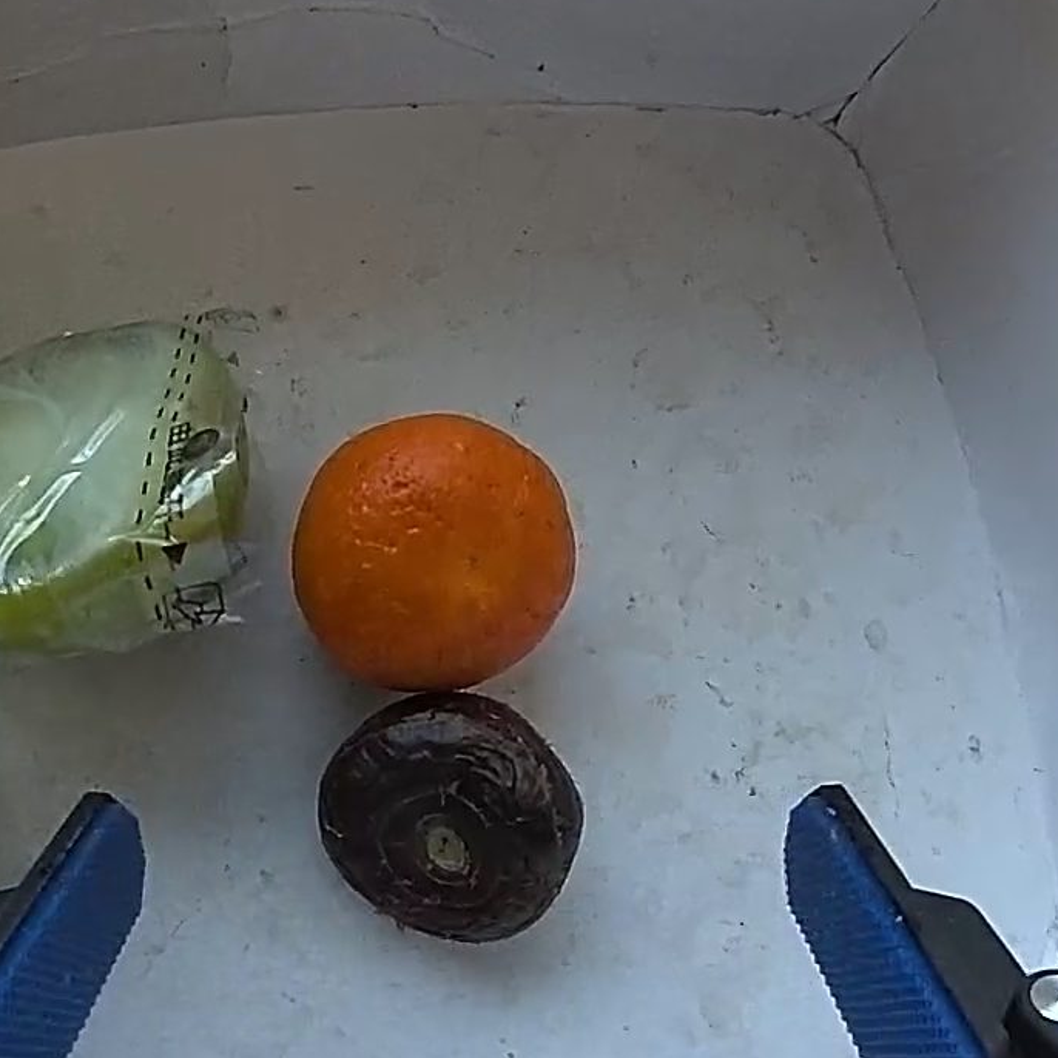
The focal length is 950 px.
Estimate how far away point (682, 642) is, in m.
0.177
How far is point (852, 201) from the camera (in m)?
0.213
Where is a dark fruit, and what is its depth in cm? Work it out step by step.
Location: (449, 812)
Edge pixels: (360, 726), (545, 910)
Apparent size = √((545 - 360)² + (910 - 726)²) = 261 px
True size ≈ 4.0 cm
Depth = focal length · true size / apparent size = 950 · 4.0 / 261 = 14.6 cm
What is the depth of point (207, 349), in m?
0.141
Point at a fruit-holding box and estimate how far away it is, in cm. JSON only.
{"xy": [646, 67], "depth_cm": 19.6}
